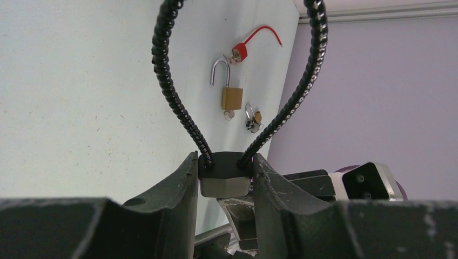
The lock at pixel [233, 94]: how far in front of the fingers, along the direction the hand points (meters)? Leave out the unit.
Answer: 0.319
